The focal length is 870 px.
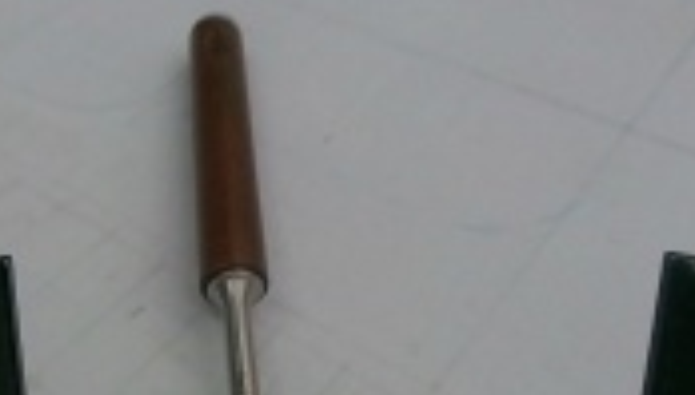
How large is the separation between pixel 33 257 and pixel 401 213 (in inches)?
4.09

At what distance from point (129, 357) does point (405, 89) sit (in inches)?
5.45

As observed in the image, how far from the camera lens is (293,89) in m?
0.29

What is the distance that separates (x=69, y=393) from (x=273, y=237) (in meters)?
0.07

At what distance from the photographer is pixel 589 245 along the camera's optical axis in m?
0.25

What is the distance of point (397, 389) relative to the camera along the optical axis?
0.21m

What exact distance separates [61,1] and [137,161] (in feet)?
0.34

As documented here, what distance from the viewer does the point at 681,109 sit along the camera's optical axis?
300 mm

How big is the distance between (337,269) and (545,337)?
0.06 meters

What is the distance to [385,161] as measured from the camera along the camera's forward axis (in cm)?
27.0

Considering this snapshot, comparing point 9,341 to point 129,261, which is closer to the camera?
point 9,341

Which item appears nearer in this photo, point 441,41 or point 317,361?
point 317,361

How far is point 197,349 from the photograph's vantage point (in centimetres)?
21.1

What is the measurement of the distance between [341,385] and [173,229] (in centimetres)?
6.9

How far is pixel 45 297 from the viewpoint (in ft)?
0.72

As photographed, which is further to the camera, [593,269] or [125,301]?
[593,269]

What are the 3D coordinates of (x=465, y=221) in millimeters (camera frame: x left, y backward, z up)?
(-33, -253, -7)

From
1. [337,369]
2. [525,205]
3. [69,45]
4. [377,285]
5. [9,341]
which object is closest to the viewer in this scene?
[9,341]

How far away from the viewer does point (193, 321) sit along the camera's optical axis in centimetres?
21.8

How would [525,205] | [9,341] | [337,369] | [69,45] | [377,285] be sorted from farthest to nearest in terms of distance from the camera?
[69,45], [525,205], [377,285], [337,369], [9,341]

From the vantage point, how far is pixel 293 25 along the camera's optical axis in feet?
1.07

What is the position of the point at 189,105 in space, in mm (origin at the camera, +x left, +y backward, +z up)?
(52, -286, 30)

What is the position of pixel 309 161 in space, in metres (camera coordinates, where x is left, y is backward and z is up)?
(0.012, -0.268, 0.011)
